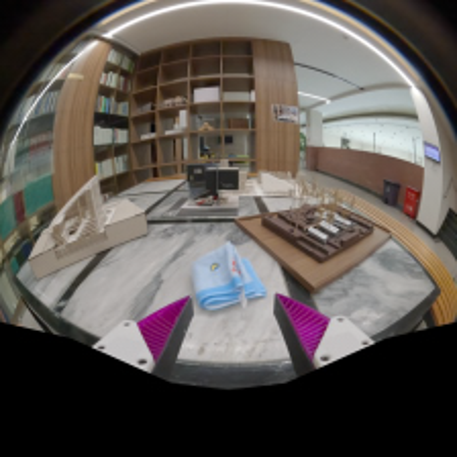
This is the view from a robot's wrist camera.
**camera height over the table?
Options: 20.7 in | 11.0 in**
11.0 in

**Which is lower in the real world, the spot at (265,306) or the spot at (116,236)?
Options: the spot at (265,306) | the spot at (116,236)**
the spot at (265,306)

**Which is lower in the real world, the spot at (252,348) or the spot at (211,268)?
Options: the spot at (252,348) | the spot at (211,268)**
the spot at (252,348)

